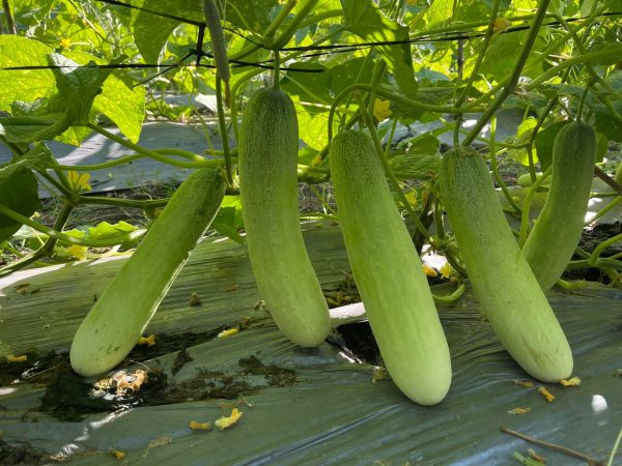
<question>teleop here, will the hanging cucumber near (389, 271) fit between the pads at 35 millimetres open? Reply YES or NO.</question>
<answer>NO</answer>
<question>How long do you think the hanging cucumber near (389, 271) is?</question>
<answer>240 millimetres</answer>
